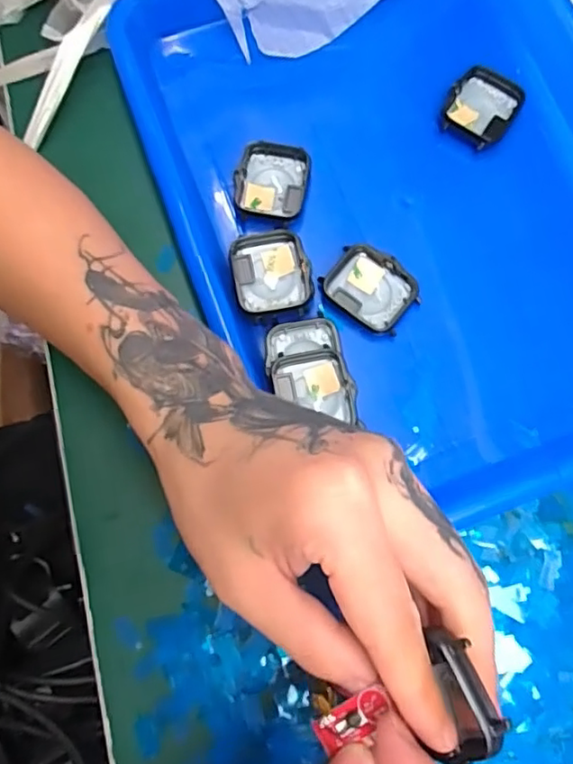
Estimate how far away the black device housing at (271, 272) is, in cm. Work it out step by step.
Endpoints: (263, 232), (277, 313)
True size ~ 4.2 cm
Size in the image = sqrt((277 - 263)**2 + (313 - 232)**2) = 82 px
Focal length ~ 600 px
Distance = focal length * true size / size in the image = 600 * 4.2 / 82 = 30.7 cm
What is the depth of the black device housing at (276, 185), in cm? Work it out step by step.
Endpoints: (271, 142), (271, 218)
True size ~ 4.1 cm
Size in the image = 218 - 142 = 76 px
Distance = focal length * true size / size in the image = 600 * 4.1 / 76 = 32.4 cm
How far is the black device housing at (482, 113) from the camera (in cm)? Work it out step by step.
Endpoints: (499, 74), (461, 139)
True size ~ 4.3 cm
Size in the image = sqrt((499 - 461)**2 + (139 - 74)**2) = 75 px
Distance = focal length * true size / size in the image = 600 * 4.3 / 75 = 34.4 cm
